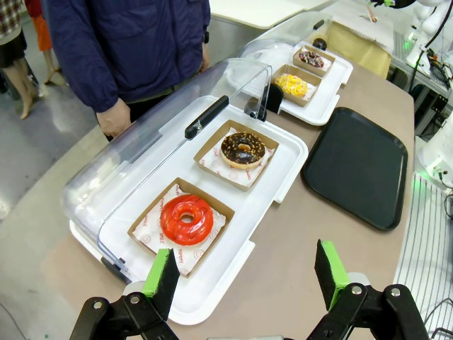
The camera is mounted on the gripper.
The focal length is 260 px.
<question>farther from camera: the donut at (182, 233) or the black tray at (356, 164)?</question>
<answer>I'd go with the black tray.</answer>
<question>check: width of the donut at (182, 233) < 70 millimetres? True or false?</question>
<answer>false</answer>
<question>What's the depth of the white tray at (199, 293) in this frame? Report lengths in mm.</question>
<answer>Roughly 381 millimetres from the viewpoint.</answer>
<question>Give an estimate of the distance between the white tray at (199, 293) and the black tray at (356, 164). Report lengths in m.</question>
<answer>Just about 0.473 metres.</answer>
